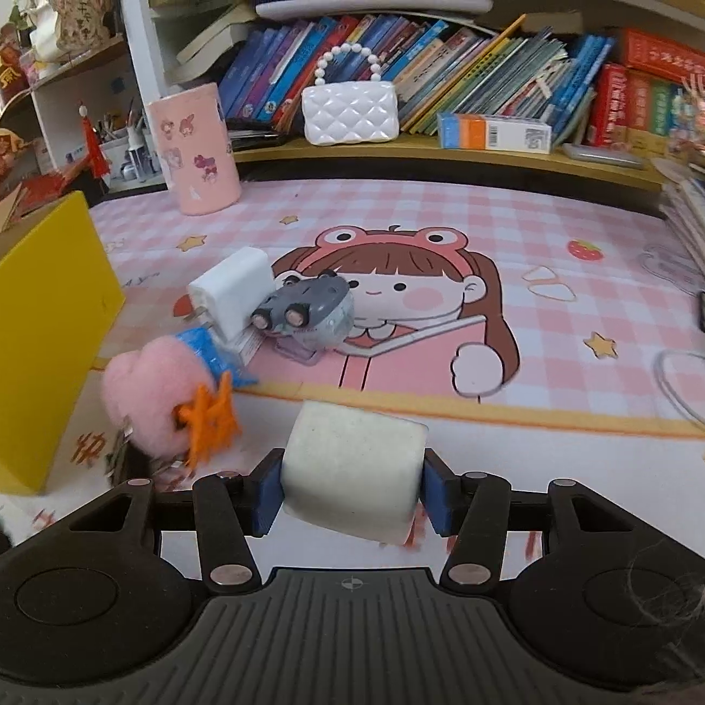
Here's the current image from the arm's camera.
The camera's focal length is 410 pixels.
1. In this image, which is closer: the white charger at <234, 296> or the orange clip at <210, 421>?
The orange clip
2. What would you say the width of the white foam block at <356, 478> is? A rough figure will do. Write numbers in words.
Forty-two millimetres
3. Tell me how far into the scene the grey toy car at <310, 307> sits, measured from the camera. A rough figure will do. Write numbers in words.
Two hundred twenty-one millimetres
4. Which object lies further away from the lens, the white foam block at <356, 478> or the mat at <554, 380>?
The mat
5. Please compute the straight-line distance between the grey toy car at <310, 307> and the mat at <554, 380>. A rough figure will do. Write numbers in words.
One hundred fifty-three millimetres
